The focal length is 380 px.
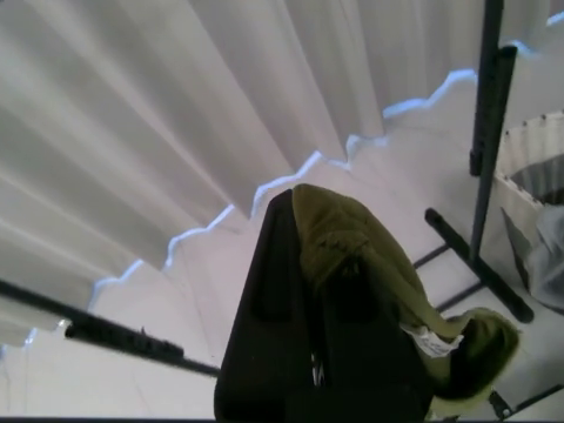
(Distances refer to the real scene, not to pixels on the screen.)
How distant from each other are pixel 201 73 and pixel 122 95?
22.3 cm

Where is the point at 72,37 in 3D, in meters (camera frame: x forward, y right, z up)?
(0.852, -0.485, 0.404)

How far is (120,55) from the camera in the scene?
3.019ft

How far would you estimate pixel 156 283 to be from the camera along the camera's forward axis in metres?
1.481

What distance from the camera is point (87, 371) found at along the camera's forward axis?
4.559 ft

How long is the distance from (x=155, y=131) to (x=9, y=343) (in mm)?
1154

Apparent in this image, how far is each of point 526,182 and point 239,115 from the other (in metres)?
0.808

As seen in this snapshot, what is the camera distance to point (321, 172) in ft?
4.822

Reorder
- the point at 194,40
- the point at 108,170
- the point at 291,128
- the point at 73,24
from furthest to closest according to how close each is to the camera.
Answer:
the point at 291,128
the point at 108,170
the point at 194,40
the point at 73,24

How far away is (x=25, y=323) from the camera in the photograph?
4.741 feet

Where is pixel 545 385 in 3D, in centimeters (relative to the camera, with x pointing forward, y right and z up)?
(92.5, 63.4, -42.0)

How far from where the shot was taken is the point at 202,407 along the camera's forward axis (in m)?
1.178

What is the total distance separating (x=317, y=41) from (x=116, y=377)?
131.7 cm

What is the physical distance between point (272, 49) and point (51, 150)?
0.693 meters

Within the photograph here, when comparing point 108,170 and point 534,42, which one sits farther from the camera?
point 534,42

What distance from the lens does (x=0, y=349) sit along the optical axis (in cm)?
155.2

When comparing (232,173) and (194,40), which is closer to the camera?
(194,40)

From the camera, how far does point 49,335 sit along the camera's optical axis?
1537mm

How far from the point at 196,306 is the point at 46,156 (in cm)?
69.7

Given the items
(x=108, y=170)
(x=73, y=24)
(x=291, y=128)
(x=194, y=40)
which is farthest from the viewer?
(x=291, y=128)

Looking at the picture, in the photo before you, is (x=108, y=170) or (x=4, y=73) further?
(x=108, y=170)

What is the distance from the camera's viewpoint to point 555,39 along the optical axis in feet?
4.555

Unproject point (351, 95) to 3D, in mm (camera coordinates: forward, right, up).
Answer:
(1284, 236, 388)
